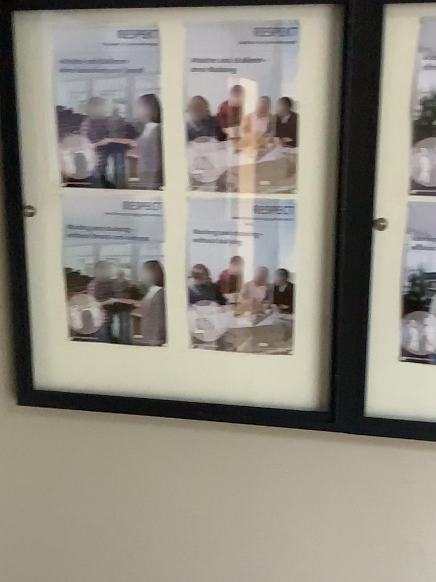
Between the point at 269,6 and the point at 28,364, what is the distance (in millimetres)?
1199

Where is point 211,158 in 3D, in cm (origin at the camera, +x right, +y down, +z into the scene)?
(-2, -35, 220)

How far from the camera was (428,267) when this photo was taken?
209 cm

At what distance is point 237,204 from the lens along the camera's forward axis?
2.21 meters

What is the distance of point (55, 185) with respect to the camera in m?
2.34

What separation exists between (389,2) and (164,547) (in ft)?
5.32

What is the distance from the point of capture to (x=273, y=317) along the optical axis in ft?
7.33

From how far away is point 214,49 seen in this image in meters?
2.16

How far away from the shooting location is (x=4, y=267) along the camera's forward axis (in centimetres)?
243

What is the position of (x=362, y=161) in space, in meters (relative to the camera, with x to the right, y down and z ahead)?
(0.36, -0.32, 2.07)

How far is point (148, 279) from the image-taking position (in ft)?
7.57

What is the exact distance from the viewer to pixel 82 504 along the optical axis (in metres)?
2.49

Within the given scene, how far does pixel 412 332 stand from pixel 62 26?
1224mm

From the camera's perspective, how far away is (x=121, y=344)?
237 centimetres

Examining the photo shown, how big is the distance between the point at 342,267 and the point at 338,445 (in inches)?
19.9

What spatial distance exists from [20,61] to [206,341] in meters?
0.90

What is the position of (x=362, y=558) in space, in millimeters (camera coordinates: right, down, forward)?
(406, 755, 2274)
